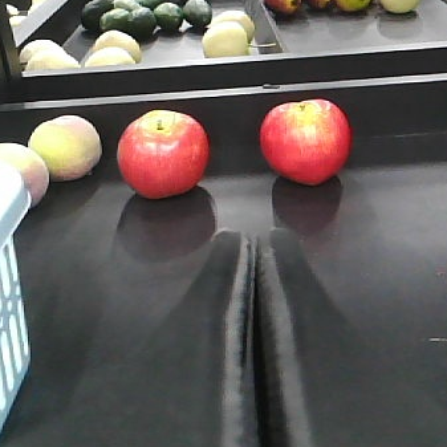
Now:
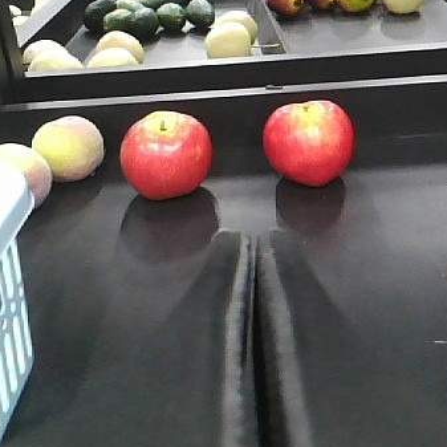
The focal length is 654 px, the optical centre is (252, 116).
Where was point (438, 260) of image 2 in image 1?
[434, 259]
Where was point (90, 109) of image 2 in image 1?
[88, 108]
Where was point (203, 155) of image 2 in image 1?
[200, 154]
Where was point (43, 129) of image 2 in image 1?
[40, 128]
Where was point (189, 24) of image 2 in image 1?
[186, 24]
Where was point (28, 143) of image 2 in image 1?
[25, 143]
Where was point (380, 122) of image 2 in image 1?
[376, 121]
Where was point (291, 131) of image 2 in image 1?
[287, 131]
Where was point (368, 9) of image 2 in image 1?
[365, 9]
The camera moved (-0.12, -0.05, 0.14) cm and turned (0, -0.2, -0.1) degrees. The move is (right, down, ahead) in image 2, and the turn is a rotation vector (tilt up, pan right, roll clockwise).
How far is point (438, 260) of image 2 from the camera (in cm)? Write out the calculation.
Match in image 1: (434, 259)
Lens distortion: small
Without the rotation = (434, 259) rotated by (0, 0.2, 0.1) degrees = (436, 259)
Shift in x = 436 - 438 = -2 px, too small to triangulate
Depth by eye ≈ 57.3 cm
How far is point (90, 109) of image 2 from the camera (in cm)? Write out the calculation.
Match in image 1: (88, 108)
Lens distortion: small
Without the rotation = (88, 108) rotated by (0, 0.2, 0.1) degrees = (90, 108)
Shift in y = 108 - 109 = -1 px, too small to triangulate
Depth by eye ≈ 79.7 cm
